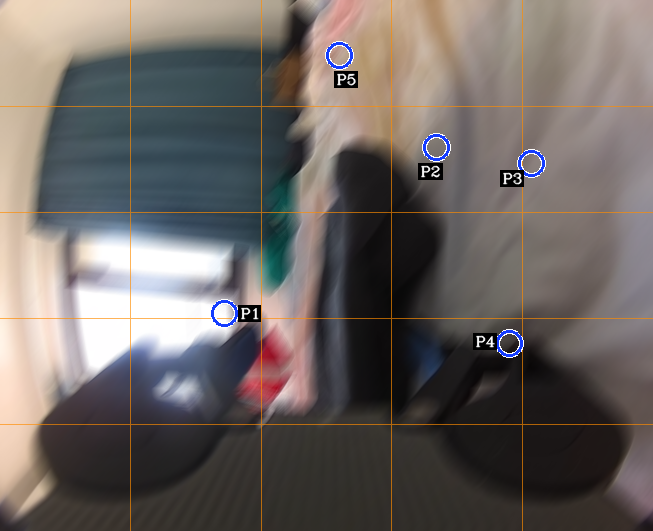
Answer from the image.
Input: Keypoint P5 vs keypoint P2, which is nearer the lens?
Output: keypoint P2
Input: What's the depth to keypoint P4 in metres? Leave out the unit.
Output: 0.107
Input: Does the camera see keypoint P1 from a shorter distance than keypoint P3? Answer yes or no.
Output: no
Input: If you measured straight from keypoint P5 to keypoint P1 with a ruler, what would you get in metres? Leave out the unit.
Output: 1.797
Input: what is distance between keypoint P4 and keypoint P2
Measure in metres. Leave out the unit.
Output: 0.132
